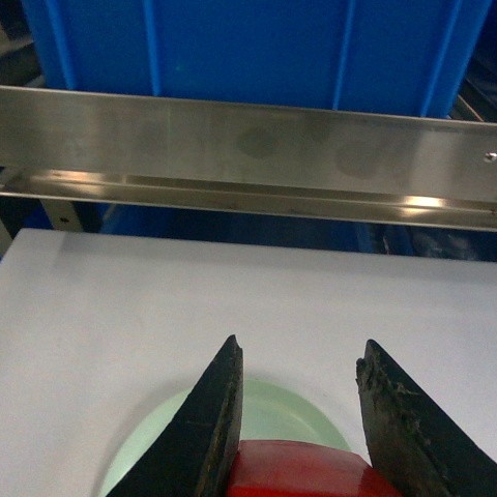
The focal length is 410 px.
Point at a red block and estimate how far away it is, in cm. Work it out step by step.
Position in the image: (301, 472)
Opposite edges: (232, 468), (371, 468)
Apparent size = 371 - 232 = 139 px
Real size ~ 2.8 cm
Depth = focal length * real size / apparent size = 410 * 2.8 / 139 = 8.3 cm
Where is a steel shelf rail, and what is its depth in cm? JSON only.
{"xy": [256, 155], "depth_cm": 33.0}
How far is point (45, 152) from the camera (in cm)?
34.1
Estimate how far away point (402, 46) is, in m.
0.279
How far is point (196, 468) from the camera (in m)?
0.062
